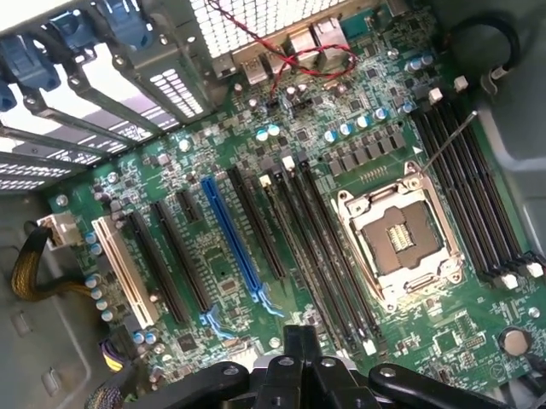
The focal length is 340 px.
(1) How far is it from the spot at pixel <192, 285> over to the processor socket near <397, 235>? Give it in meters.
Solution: 0.160
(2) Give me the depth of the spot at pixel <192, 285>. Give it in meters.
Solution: 0.247
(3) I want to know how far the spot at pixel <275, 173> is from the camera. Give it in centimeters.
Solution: 23.5
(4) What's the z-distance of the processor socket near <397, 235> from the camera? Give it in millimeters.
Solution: 257
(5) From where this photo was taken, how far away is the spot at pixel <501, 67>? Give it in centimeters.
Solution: 21.8
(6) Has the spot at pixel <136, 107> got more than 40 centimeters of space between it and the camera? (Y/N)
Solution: N
